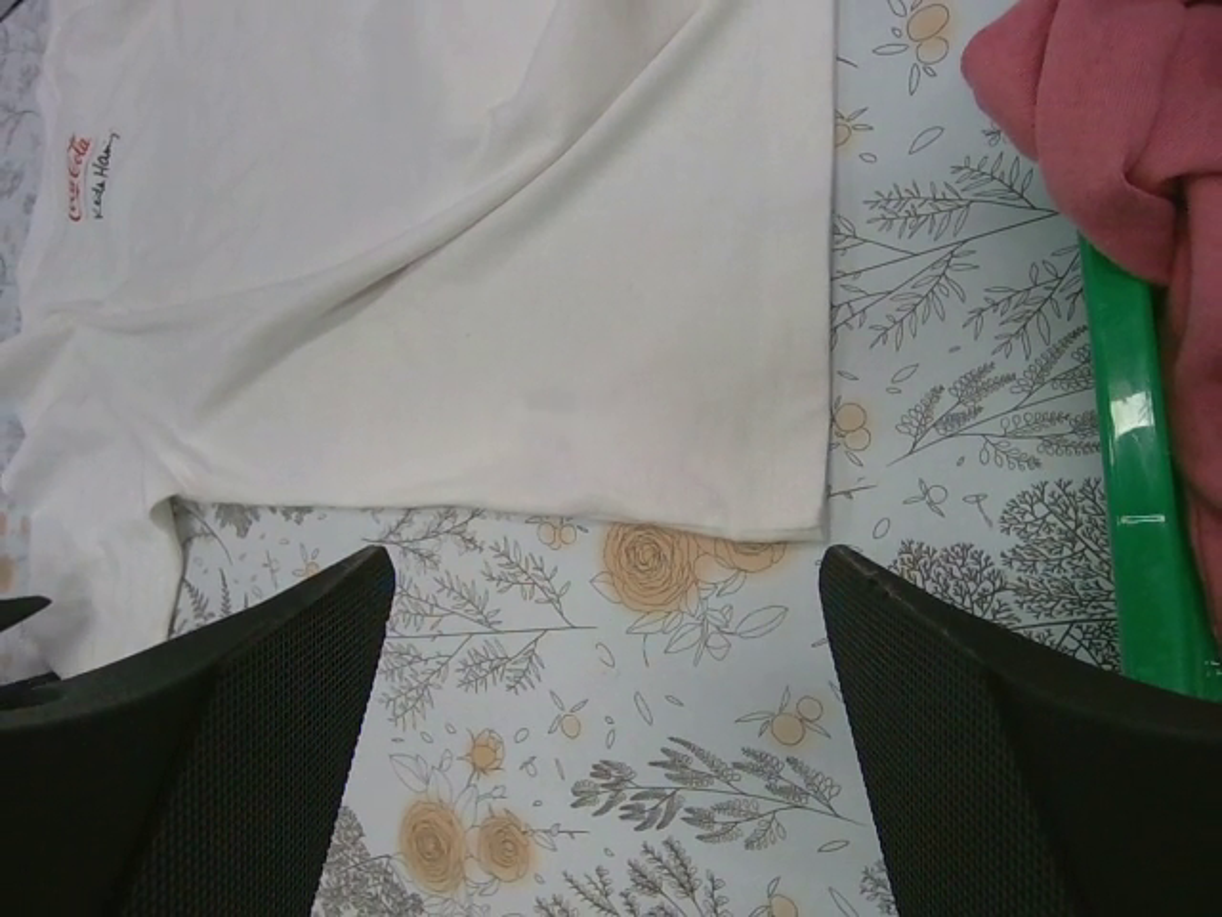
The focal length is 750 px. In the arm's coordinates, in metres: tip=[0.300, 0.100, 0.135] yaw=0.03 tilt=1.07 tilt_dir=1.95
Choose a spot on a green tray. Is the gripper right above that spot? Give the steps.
Green tray: pixel (1169, 650)
Where the gripper would land: (801, 553)
Gap right in the picture ≈ 0.096 m
Gap up in the picture ≈ -0.018 m
Picture right, in the arm's axes = (cos(yaw), sin(yaw)) = (cos(0.03), sin(0.03)) = (1.000, 0.030)
Picture up, in the arm's axes = (-sin(yaw), cos(yaw)) = (-0.030, 1.000)
Move = gap right * picture right + gap up * picture up = 0.096 * (1.000, 0.030) + (-0.018) * (-0.030, 1.000) = (0.097, -0.015) m
Target = tip + move = (0.300, 0.100) + (0.097, -0.015) = (0.397, 0.085) m
Length of the move = sqrt(0.097^2 + (-0.015)^2) = 0.098 m
Lined up (within 0.02 m)? 0.098 >= 0.02, so no
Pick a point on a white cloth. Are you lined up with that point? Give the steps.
White cloth: pixel (367, 253)
Where the gripper would land: (801, 553)
Gap right in the picture ≈ -0.215 m
Gap up in the picture ≈ 0.146 m
Picture right, in the arm's axes = (cos(yaw), sin(yaw)) = (cos(0.03), sin(0.03)) = (1.000, 0.030)
Picture up, in the arm's axes = (-sin(yaw), cos(yaw)) = (-0.030, 1.000)
Move = gap right * picture right + gap up * picture up = -0.215 * (1.000, 0.030) + 0.146 * (-0.030, 1.000) = (-0.219, 0.140) m
Target = tip + move = (0.300, 0.100) + (-0.219, 0.140) = (0.081, 0.240) m
Length of the move = sqrt((-0.219)^2 + 0.140^2) = 0.260 m
Lined up (within 0.02 m)? 0.260 >= 0.02, so no
